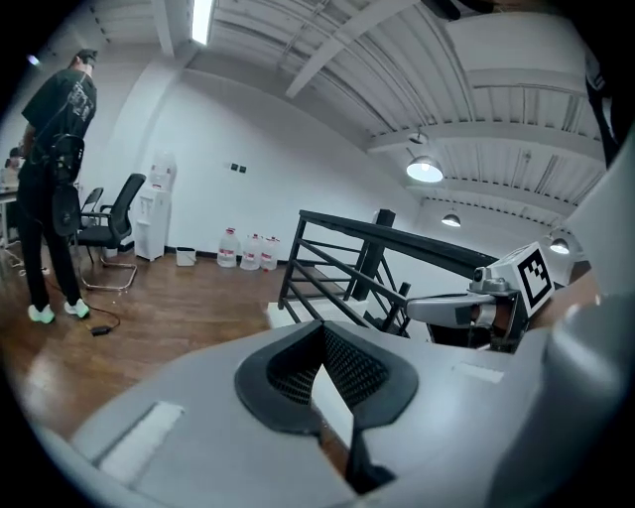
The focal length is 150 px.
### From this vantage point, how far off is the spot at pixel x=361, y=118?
I'd estimate 2030mm.

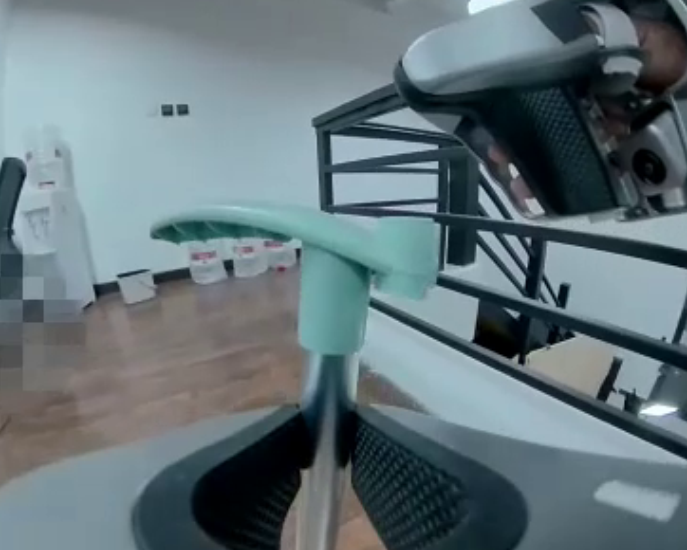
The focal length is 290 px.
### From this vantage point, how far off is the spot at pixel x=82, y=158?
I'd estimate 1431mm.

